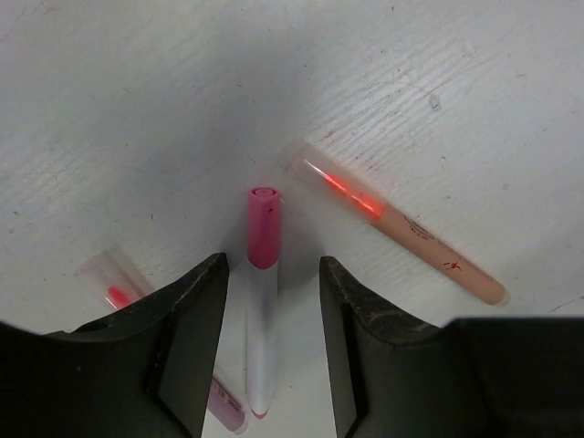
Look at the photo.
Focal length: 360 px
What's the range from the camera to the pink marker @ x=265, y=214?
13.5 centimetres
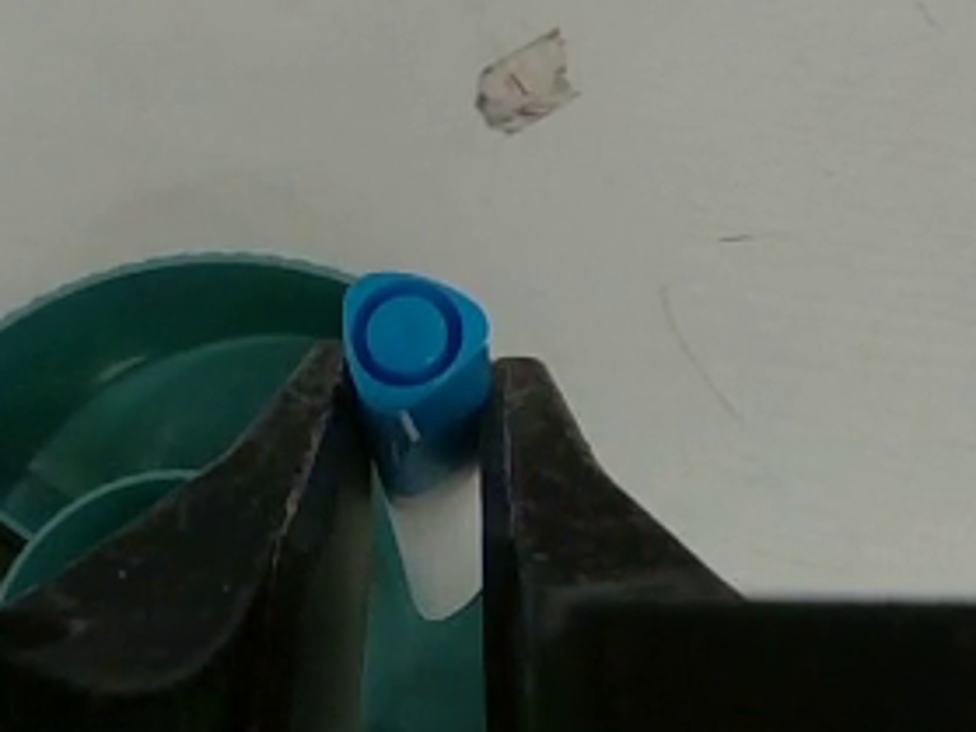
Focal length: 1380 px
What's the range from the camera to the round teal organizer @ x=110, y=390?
30.1 centimetres
